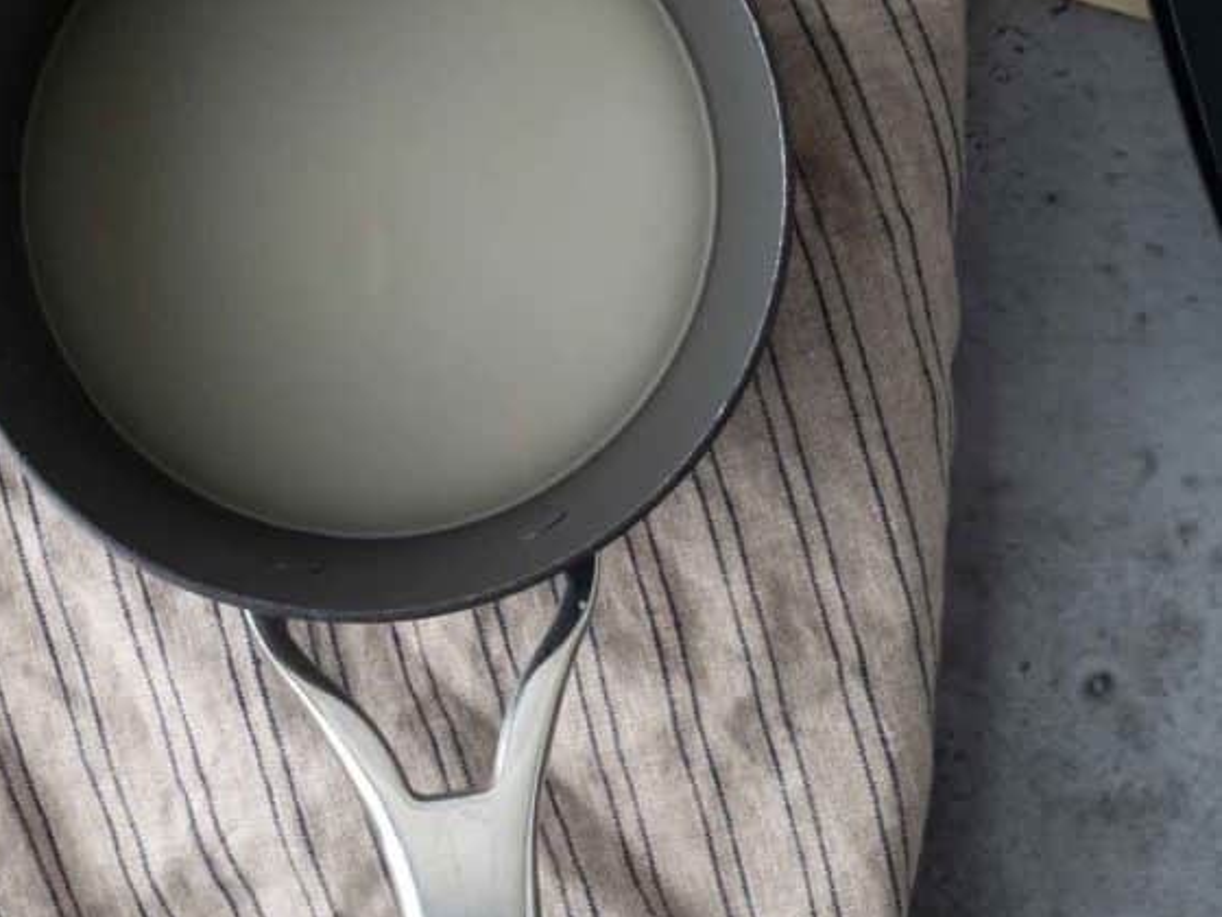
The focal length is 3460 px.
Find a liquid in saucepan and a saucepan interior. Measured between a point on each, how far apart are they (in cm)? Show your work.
Liquid in saucepan: pixel (367, 193), depth ≈ 71.0 cm
Saucepan interior: pixel (267, 511), depth ≈ 71.7 cm
Gap across the image ≈ 7.0 cm
Depth gap = 71.7 − 71.0 = 0.7 cm
Distance = √(gap across the image² + depth gap²) = √(7.0² + 0.7²) = 7.0 cm
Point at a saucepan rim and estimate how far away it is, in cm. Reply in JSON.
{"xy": [201, 522], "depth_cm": 70.5}
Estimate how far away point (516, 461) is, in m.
0.71
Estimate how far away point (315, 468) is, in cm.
71.7
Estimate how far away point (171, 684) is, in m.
0.75
